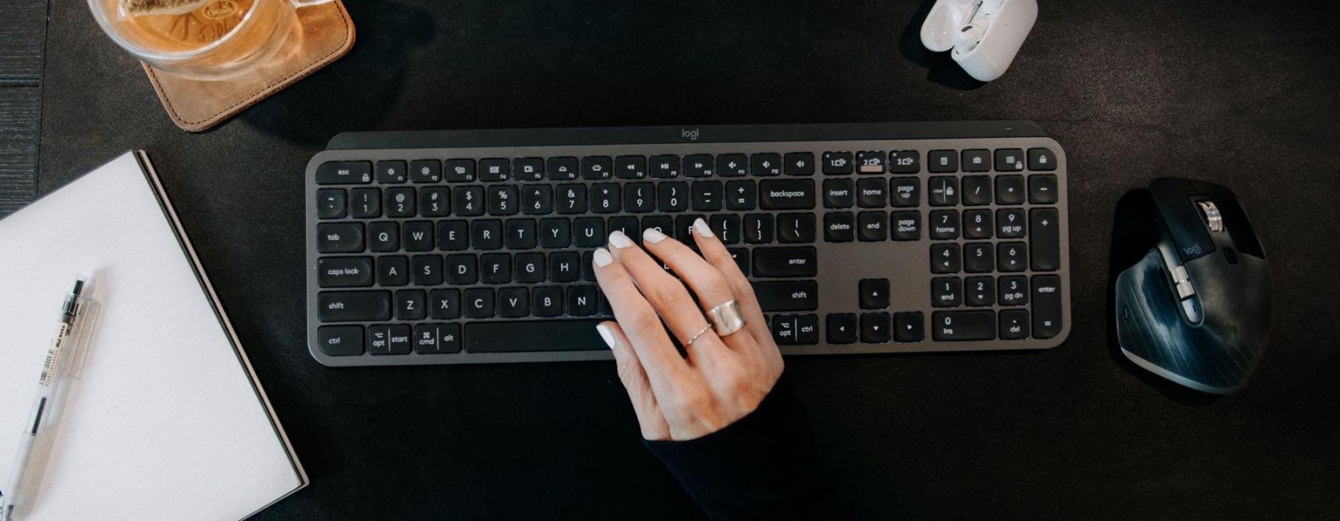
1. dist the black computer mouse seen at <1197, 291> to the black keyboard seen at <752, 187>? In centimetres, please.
Roughly 25.3 cm
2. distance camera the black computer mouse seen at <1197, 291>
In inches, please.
Roughly 18.7 in
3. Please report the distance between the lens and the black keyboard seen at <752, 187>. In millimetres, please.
Roughly 500 mm
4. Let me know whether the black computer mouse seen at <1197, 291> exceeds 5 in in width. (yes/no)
No
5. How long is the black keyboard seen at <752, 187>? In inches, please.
Roughly 17.3 in
